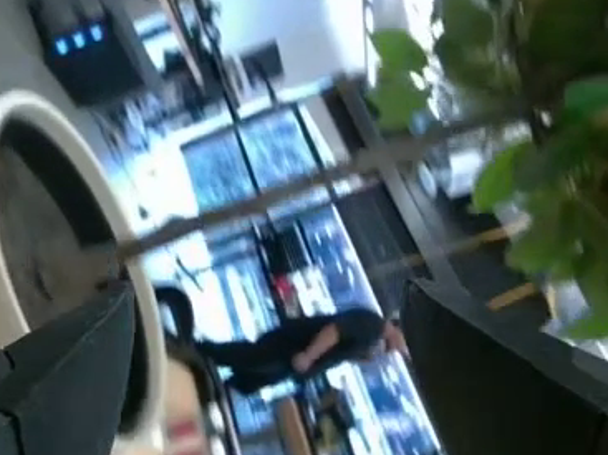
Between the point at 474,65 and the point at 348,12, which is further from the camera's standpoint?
the point at 348,12

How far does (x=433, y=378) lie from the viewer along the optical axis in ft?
0.32

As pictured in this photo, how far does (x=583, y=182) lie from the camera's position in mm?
223

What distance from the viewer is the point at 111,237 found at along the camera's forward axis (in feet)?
0.83

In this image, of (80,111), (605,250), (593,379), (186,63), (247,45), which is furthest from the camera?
(247,45)

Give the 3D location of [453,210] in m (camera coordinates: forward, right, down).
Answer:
(4.321, 1.112, -0.131)

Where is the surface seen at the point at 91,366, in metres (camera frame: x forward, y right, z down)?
(0.076, -0.031, 0.021)

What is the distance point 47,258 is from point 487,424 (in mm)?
173

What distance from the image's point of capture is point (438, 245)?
423.8 cm

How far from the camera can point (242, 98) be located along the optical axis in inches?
165.94

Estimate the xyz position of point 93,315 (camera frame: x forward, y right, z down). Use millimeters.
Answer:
(84, -34, 14)

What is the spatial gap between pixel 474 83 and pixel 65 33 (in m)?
3.44

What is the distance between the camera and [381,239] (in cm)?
425.3

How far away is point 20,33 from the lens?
2.79 metres

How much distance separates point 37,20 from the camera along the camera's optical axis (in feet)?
10.46

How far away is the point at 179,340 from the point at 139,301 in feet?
1.65

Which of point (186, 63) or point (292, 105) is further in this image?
point (292, 105)

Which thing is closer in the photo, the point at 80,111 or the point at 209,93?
the point at 80,111

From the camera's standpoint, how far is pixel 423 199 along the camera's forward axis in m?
4.33

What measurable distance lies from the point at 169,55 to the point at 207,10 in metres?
0.42

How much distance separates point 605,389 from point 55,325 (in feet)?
0.24

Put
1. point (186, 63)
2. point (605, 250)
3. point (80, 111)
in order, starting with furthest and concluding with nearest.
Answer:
point (186, 63) → point (80, 111) → point (605, 250)

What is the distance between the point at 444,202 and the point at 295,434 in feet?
9.02
